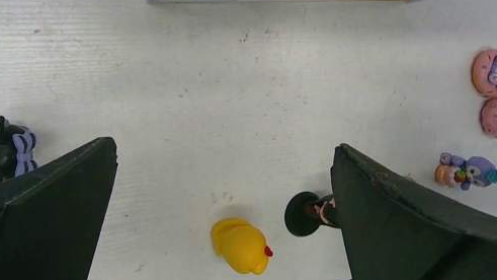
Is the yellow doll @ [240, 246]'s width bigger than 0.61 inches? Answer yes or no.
Yes.

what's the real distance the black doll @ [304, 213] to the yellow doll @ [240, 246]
About 3.9 inches apart.

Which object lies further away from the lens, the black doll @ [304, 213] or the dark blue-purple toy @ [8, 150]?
That's the black doll.

